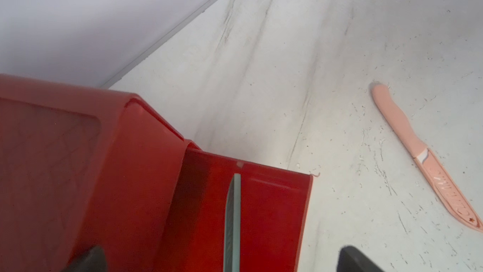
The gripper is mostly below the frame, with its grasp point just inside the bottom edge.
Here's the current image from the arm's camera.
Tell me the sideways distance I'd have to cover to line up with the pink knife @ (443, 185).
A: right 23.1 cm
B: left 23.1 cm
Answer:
A
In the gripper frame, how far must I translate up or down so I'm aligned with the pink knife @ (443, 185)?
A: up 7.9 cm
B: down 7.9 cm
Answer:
B
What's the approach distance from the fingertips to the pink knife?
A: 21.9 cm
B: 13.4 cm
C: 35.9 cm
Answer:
B
